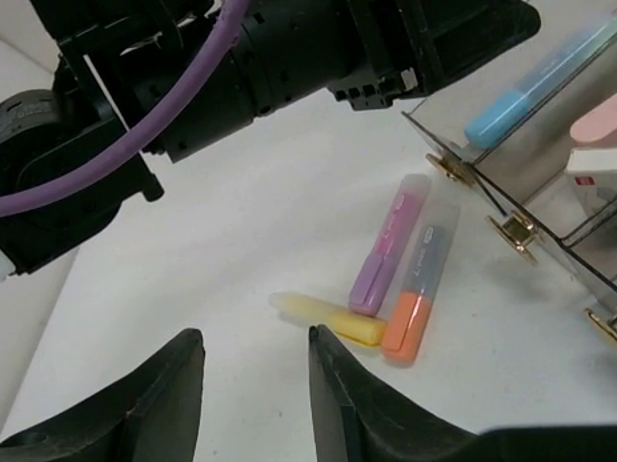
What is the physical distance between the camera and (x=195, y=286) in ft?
1.822

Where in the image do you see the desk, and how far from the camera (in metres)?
(285, 224), 0.506 metres

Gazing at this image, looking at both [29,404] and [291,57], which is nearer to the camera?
[291,57]

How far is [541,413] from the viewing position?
27.8 centimetres

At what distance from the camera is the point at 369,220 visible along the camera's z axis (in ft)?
1.429

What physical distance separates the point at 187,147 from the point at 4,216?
8.8 cm

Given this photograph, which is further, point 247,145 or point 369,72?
point 247,145

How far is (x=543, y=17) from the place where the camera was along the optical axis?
1.226 ft

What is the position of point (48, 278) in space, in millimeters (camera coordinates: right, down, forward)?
(-411, 75, 803)

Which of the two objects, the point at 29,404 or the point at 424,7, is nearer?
the point at 424,7

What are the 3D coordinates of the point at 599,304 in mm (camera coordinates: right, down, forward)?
(156, 40, 289)

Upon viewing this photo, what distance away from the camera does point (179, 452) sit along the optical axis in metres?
0.103

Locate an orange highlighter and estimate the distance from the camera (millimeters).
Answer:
(419,292), 352 millimeters

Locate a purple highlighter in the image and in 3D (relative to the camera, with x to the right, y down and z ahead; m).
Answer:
(384, 258), at (0.055, 0.021, 0.387)

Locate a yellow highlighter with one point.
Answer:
(325, 317)

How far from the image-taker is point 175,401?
99 millimetres

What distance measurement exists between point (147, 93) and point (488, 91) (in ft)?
0.886

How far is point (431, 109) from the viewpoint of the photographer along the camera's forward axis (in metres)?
0.387

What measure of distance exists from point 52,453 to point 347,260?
0.374 meters

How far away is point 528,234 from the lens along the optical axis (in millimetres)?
295

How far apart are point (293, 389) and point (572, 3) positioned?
13.10 inches
